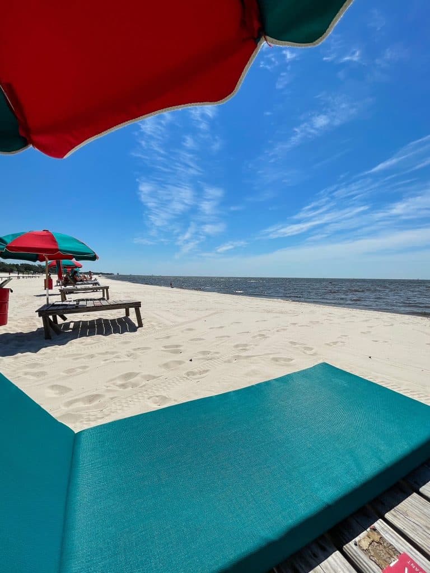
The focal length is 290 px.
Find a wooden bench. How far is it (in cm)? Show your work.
Position in the image: (81, 308)
Opposite edges: (39, 315), (140, 304)
Apparent span = sqrt((140 - 39)**2 + (315 - 304)**2) = 102 px
Actual span ~ 173.5 cm
Depth = focal length * actual span / apparent span = 290 * 173.5 / 102 = 493.3 cm
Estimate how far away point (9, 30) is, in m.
1.665
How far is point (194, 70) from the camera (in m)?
1.843
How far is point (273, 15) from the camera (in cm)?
164.8
